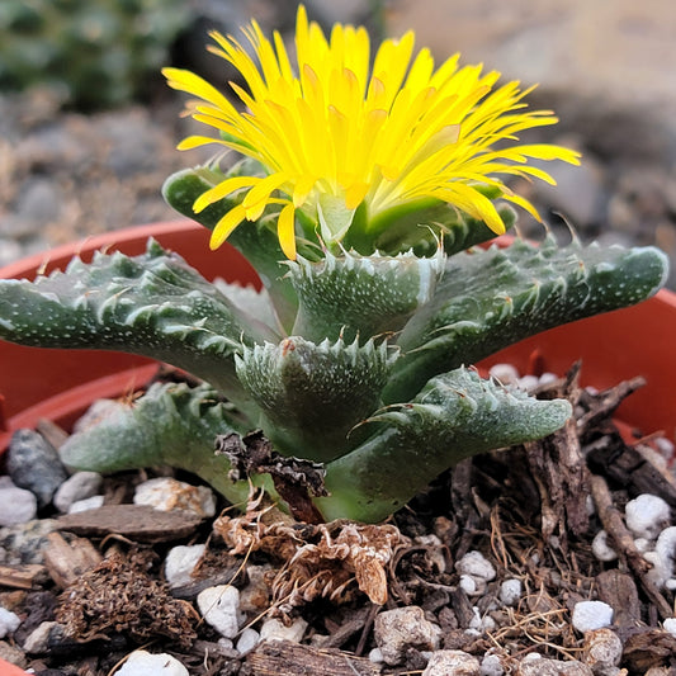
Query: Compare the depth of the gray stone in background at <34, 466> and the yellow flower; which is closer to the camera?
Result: It's the yellow flower.
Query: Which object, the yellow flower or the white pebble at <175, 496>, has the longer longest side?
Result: the yellow flower
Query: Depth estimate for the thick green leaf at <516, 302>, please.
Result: Depth: 6 inches.
